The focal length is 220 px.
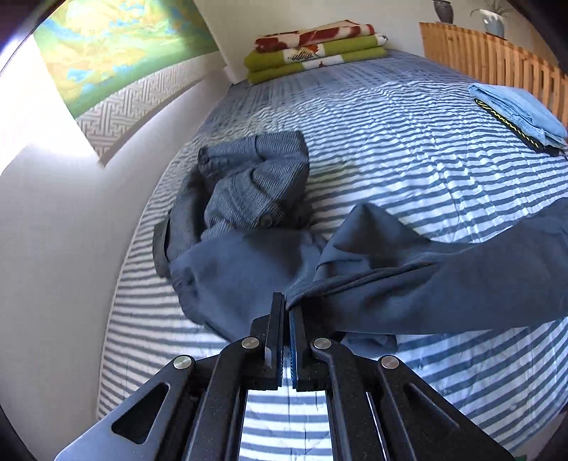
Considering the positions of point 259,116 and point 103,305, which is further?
point 259,116

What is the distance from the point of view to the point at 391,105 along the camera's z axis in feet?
1.420

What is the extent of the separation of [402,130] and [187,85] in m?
0.935

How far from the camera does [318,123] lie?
469 millimetres

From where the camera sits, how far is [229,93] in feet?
3.968

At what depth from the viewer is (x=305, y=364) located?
0.068m

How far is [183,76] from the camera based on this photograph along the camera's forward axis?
2.310 ft

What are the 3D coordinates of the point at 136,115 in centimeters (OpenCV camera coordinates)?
(-45.0, -38.6, 46.5)

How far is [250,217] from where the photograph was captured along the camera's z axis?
0.803 feet

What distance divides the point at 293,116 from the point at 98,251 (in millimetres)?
622

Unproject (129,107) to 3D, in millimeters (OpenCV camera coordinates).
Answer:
(-461, -400, 428)

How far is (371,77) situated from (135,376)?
1135 millimetres

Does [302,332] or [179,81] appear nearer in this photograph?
[302,332]

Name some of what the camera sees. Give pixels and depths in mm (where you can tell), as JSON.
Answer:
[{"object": "bed", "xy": [408, 160], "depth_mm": 310}, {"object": "dark blue pants", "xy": [408, 284]}]

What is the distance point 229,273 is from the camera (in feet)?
0.686

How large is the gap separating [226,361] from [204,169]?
0.323 metres

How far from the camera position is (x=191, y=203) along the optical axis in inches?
11.13

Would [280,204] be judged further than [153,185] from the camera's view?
No
